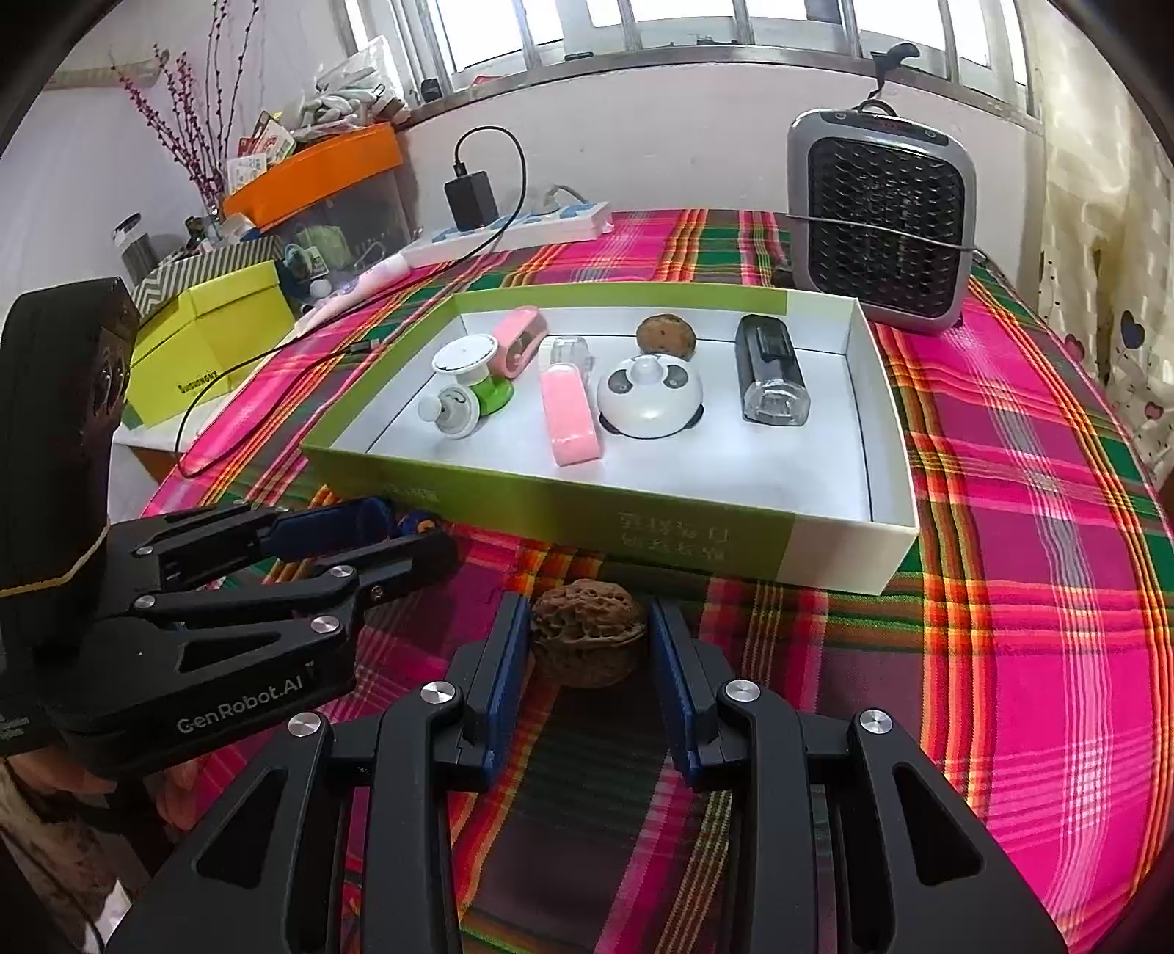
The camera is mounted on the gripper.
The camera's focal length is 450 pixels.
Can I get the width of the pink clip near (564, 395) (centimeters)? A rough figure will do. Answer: I'd put it at 2 centimeters.
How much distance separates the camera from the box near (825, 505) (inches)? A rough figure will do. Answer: Close to 6 inches.
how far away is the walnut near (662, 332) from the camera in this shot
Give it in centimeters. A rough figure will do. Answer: It's about 20 centimeters away.
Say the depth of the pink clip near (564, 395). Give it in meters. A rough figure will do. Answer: Close to 0.18 meters.
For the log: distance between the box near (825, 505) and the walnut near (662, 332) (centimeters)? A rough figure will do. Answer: Around 11 centimeters, point to point.
